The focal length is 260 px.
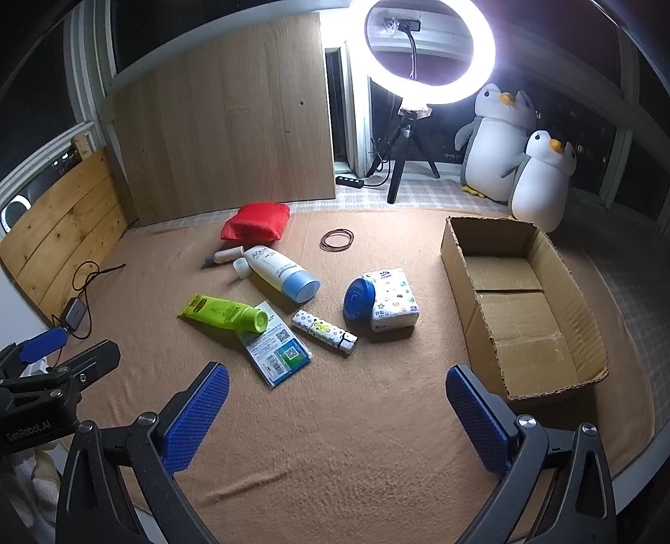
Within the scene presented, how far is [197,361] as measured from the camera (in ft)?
0.934

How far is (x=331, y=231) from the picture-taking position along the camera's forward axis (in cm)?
42.8

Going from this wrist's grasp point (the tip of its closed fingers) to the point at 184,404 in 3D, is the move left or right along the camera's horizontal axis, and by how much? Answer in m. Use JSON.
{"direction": "left", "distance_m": 0.055}

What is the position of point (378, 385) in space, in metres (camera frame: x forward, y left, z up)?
(0.252, -0.043, -0.098)

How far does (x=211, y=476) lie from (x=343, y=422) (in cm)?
15.2

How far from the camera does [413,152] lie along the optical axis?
1.829 feet

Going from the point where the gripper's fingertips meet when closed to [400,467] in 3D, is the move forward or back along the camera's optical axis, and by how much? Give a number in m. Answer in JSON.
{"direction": "forward", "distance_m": 0.063}

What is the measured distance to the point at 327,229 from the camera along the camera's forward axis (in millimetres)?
437

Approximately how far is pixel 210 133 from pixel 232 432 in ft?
1.780

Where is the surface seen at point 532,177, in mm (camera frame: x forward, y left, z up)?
(328, -349, 202)

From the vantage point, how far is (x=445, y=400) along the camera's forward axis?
0.231m

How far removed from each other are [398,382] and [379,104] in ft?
1.792

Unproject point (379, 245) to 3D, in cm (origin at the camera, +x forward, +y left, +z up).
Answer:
(39.7, -6.8, 7.0)

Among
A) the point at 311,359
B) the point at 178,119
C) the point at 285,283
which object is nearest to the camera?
the point at 311,359

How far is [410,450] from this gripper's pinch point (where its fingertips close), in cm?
15.2

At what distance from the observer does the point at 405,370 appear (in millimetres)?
260

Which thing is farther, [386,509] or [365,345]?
[365,345]

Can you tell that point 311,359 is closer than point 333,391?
No

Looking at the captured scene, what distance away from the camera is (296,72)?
34.9 cm

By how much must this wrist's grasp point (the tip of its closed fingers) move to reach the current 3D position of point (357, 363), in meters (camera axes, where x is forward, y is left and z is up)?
(0.143, -0.022, -0.042)

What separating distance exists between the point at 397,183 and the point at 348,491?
1.634 ft

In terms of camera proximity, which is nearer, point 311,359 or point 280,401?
point 280,401

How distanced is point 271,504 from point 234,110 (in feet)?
2.031

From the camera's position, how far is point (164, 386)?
0.856 ft

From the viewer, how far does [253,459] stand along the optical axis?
0.206 meters

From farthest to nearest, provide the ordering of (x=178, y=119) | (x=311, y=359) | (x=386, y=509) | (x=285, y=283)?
1. (x=178, y=119)
2. (x=285, y=283)
3. (x=311, y=359)
4. (x=386, y=509)

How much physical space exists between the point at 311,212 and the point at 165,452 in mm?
467
